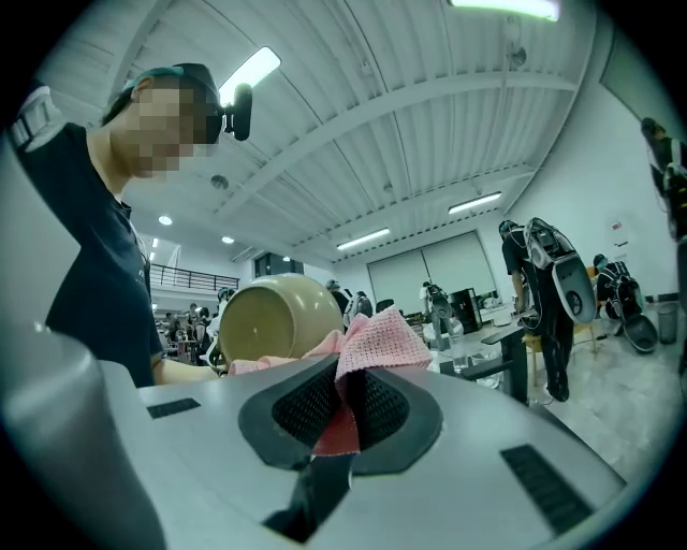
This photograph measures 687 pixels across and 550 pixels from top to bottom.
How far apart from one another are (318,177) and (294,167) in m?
0.381

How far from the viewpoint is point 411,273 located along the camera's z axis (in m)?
4.446

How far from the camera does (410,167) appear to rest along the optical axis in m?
2.110

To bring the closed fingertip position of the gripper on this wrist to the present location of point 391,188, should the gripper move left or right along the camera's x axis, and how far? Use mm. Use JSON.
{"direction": "right", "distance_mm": 814}

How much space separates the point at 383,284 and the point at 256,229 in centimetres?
360.7

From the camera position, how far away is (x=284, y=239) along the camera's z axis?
356.3 centimetres

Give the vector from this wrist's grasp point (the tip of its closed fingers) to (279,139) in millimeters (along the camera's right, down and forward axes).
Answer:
(-718, -1543, 1323)

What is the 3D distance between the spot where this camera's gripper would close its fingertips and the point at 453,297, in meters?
4.749

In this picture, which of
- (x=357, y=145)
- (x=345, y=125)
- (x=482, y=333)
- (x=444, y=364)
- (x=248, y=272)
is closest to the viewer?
(x=444, y=364)

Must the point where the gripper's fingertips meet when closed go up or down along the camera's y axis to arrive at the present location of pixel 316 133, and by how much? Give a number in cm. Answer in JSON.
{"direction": "up", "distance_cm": 153.2}

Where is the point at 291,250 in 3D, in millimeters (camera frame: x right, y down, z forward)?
(-1310, -533, 3854)

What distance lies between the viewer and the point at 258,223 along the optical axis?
2.803 metres

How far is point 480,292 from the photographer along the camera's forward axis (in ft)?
12.053

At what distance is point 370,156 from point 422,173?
1001 mm

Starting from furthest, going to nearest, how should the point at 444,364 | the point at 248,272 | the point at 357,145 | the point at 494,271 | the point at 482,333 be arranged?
the point at 248,272, the point at 494,271, the point at 482,333, the point at 357,145, the point at 444,364

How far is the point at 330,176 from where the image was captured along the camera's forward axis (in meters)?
2.130

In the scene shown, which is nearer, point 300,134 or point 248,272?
point 300,134

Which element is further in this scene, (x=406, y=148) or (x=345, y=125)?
(x=406, y=148)

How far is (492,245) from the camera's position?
348.3 cm

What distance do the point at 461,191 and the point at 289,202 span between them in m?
3.159

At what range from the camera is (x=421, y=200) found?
280.8 centimetres

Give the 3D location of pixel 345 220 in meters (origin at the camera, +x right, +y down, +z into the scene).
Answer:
(0.011, -1.090, 3.310)

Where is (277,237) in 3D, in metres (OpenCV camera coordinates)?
(-1.502, -0.773, 3.422)

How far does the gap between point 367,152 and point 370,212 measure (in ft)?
4.639

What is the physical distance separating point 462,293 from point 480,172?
2870 mm

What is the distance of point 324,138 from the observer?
139.8 cm
